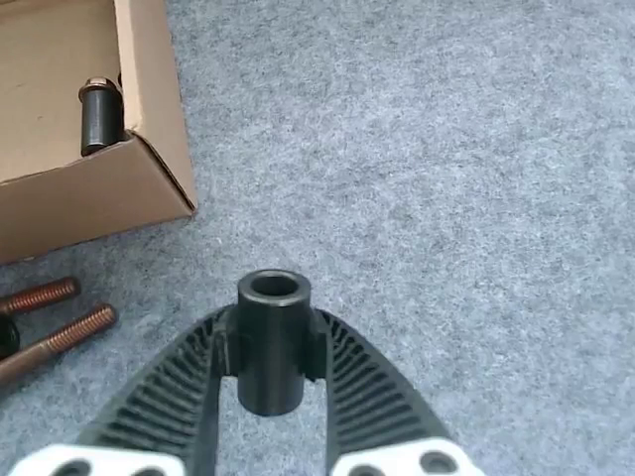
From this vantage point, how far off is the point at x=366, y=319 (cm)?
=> 18.2 centimetres from the camera.
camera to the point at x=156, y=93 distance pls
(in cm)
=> About 18.1 centimetres from the camera.
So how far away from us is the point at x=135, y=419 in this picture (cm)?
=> 8.3 centimetres from the camera.
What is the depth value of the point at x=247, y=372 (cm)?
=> Roughly 11.6 centimetres from the viewpoint.
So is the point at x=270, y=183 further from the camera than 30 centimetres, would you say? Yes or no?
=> No.
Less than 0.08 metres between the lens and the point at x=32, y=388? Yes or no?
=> No.
